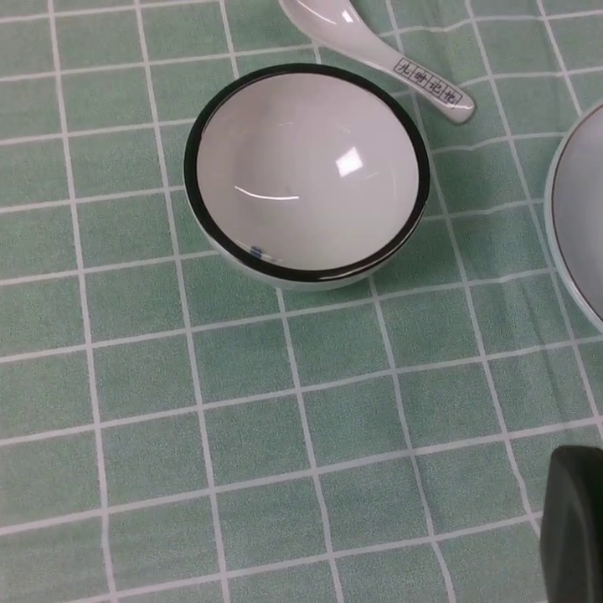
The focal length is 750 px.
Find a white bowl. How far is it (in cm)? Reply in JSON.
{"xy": [306, 156], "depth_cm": 37.7}
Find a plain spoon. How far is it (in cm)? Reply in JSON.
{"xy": [373, 53], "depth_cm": 42.8}
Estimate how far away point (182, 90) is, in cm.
41.6
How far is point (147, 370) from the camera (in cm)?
36.3
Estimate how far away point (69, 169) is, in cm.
39.5
